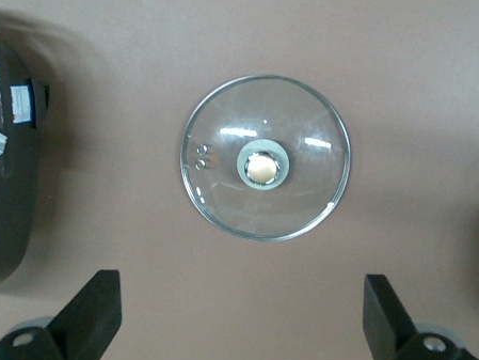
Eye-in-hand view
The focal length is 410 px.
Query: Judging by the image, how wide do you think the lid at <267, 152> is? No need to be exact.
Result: about 24 cm
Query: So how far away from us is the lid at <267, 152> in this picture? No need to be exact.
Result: about 55 cm
